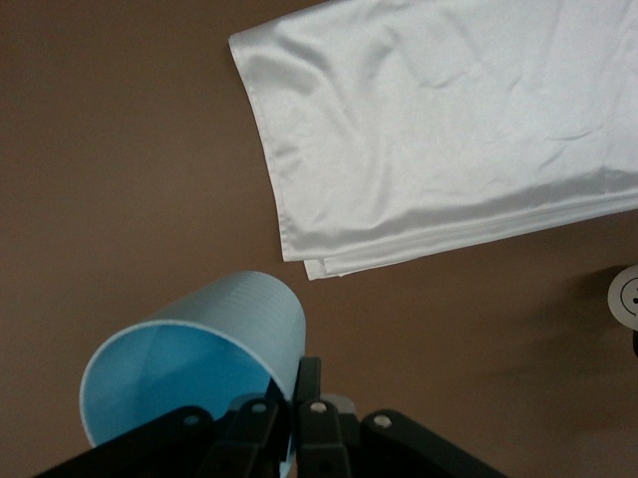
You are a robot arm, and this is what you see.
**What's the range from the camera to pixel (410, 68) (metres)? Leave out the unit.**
0.498

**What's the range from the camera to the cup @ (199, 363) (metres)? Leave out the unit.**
0.193

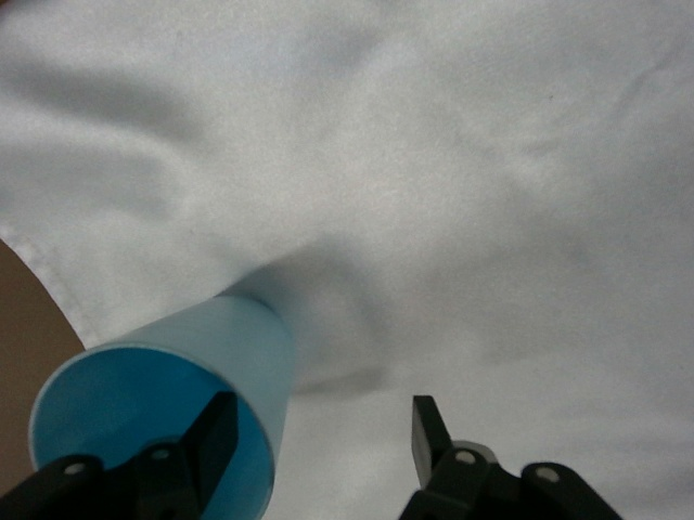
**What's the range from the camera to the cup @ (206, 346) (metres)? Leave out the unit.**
0.133

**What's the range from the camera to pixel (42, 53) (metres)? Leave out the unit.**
0.171

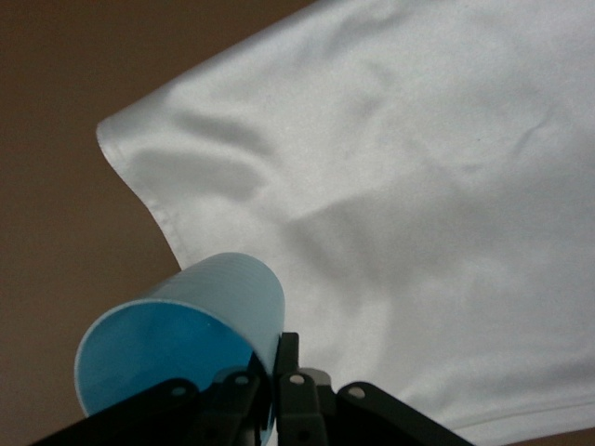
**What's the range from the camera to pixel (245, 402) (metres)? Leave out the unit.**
0.105

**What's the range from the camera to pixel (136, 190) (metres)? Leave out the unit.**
0.282

